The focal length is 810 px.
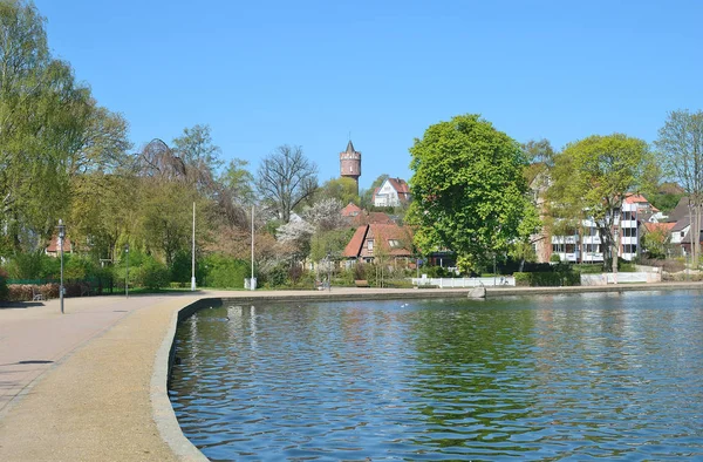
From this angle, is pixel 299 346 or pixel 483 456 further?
pixel 299 346

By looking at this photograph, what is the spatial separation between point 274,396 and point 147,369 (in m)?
2.60

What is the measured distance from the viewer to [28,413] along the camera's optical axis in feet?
38.0

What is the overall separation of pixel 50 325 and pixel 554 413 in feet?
63.8

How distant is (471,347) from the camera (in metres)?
25.6

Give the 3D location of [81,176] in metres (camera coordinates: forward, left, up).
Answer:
(59.25, 19.76, 3.99)

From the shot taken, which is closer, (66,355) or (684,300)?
(66,355)

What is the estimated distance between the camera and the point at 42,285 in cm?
4606

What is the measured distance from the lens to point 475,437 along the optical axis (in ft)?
42.2

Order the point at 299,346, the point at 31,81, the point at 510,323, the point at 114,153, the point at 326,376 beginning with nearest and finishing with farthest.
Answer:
the point at 326,376 < the point at 299,346 < the point at 510,323 < the point at 31,81 < the point at 114,153

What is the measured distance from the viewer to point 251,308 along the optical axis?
1817 inches

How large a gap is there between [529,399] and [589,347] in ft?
33.4

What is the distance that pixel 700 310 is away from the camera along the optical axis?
1729 inches

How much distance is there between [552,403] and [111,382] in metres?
8.32

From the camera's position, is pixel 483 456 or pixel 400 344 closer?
pixel 483 456

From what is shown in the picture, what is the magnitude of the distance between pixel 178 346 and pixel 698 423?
16.4 m

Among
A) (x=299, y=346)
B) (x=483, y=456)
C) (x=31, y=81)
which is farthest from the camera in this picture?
(x=31, y=81)

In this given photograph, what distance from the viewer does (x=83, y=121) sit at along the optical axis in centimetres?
5203

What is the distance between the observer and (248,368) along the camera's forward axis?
20594mm

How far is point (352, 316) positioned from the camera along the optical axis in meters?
40.4

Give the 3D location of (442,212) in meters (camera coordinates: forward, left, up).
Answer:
(70.25, -7.88, 1.58)

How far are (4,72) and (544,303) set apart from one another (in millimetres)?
36301

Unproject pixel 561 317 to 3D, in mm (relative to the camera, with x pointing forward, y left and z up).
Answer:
(38906, -10107, -4139)
